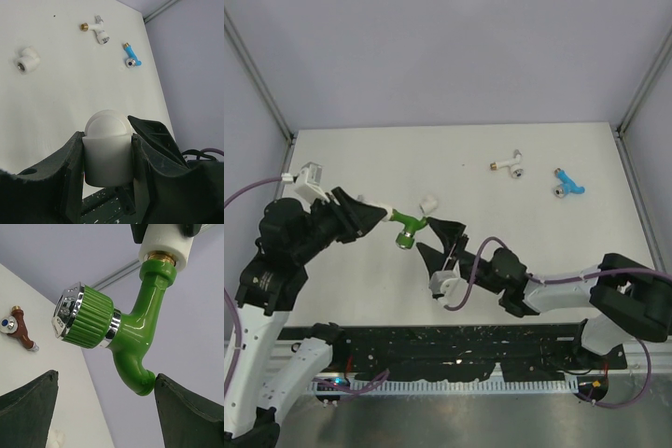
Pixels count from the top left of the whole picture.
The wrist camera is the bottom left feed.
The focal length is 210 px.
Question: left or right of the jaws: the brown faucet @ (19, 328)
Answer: left

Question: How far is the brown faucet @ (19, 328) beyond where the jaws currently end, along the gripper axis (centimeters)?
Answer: 23 cm

